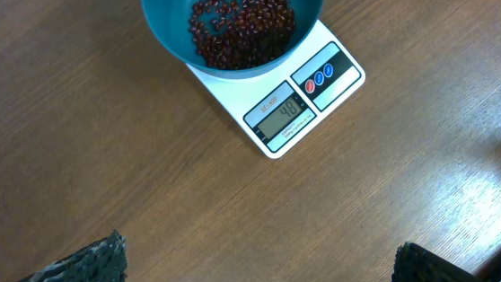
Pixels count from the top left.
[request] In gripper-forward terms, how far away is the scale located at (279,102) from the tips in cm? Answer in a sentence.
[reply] The approach depth from the fingertips to the scale is about 25.6 cm.
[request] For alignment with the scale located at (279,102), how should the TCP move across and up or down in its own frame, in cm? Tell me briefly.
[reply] Go 1.6 cm to the right and 2.4 cm down.
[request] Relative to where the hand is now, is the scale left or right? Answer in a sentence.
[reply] Horizontally, the scale is offset from the gripper to the right.
